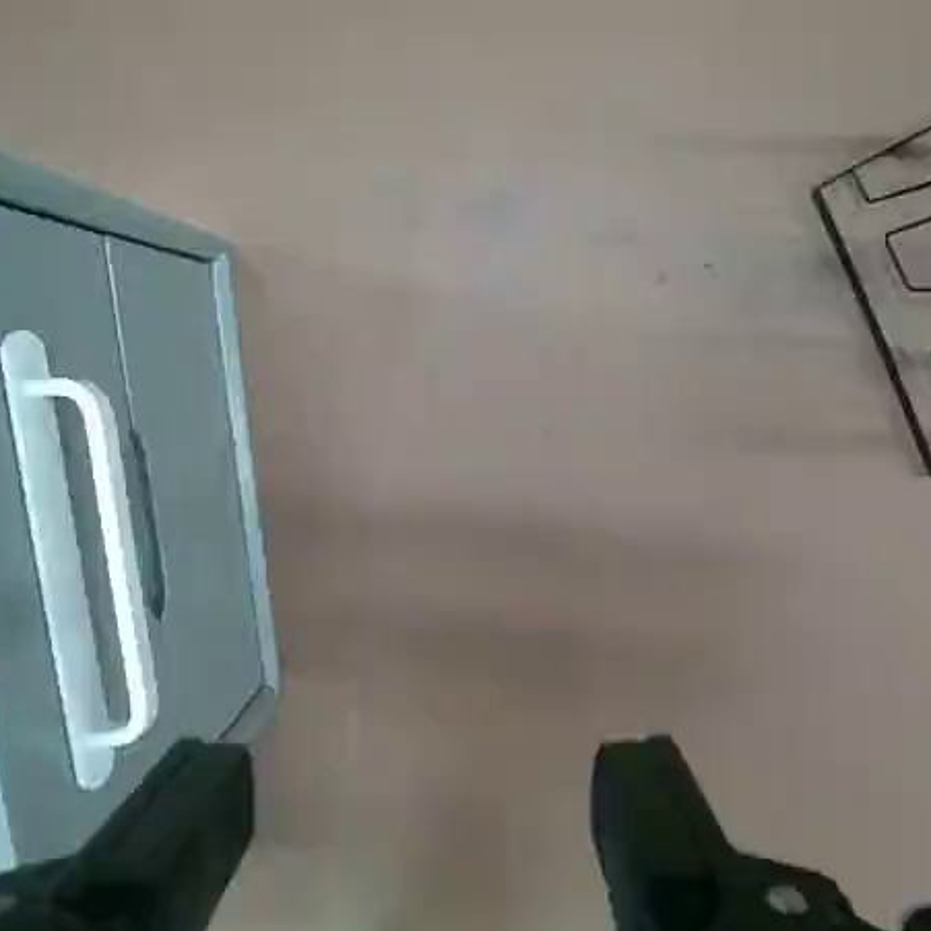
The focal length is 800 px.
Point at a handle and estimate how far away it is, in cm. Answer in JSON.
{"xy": [29, 382], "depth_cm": 33.0}
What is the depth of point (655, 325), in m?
0.568
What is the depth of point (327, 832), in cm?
65.4
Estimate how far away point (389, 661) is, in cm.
62.4
